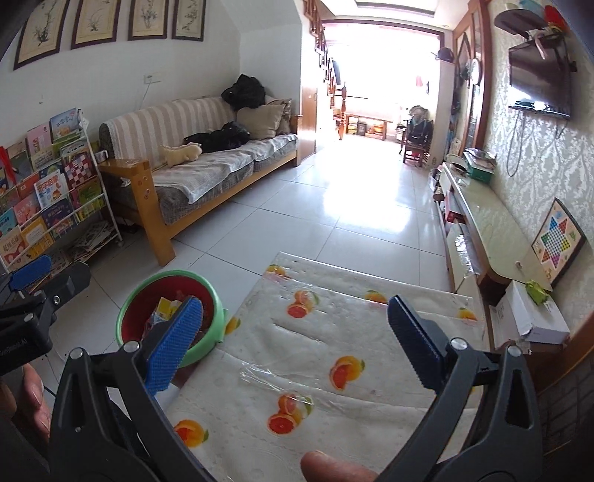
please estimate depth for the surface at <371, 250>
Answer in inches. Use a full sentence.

The camera sees the surface at <371, 250> at a depth of 51.8 in.

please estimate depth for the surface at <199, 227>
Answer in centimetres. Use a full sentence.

The range from the camera to the surface at <199, 227> is 146.9 cm.

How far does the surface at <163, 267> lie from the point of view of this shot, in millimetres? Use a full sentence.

The camera sees the surface at <163, 267> at a depth of 1128 mm.

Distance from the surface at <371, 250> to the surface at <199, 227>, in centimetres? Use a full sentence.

As the crow flies, the surface at <199, 227> to the surface at <371, 250> is 112.4 cm.

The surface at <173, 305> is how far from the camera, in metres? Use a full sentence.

From the viewpoint of this photo, the surface at <173, 305> is 0.448 m away.

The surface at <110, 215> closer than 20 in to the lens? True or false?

False

